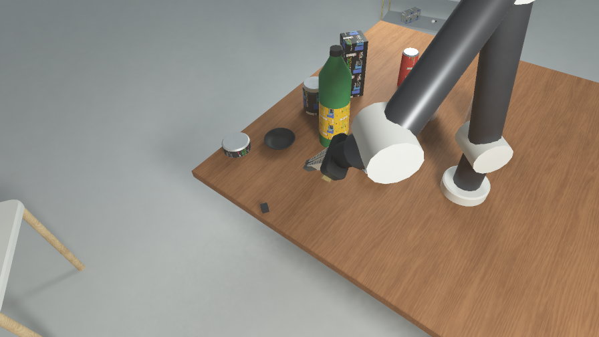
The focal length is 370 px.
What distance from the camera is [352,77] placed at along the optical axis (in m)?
1.21

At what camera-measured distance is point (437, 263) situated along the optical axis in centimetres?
84.6

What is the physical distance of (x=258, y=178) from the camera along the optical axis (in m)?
1.05

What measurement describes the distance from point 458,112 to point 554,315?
0.65 m

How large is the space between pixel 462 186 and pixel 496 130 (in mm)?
200

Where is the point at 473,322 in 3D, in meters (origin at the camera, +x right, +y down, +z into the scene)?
(0.358, 0.317, 0.755)

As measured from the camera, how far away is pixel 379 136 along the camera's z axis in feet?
1.79

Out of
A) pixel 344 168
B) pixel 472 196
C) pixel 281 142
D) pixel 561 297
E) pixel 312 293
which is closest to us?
pixel 344 168

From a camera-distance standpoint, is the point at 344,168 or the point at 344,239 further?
the point at 344,239

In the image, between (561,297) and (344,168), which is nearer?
(344,168)

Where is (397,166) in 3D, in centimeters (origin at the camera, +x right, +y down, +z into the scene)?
(15.0, -0.4, 56.2)

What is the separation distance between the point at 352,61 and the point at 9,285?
1649mm

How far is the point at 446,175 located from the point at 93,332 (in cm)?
137.7

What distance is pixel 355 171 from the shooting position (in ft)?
3.43

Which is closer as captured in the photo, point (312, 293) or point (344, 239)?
point (344, 239)

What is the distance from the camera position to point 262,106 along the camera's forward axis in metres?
2.24

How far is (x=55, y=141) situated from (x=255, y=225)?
1361 millimetres

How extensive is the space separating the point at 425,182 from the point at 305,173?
33.1 centimetres

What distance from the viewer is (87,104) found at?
2.35m

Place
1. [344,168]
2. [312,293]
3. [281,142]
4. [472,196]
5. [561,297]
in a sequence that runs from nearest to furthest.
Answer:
[344,168], [561,297], [472,196], [281,142], [312,293]

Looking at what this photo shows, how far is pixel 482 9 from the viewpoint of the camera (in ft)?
1.75

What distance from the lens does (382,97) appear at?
1.26 meters

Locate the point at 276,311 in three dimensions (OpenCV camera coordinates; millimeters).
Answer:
(-88, 546, 1402)
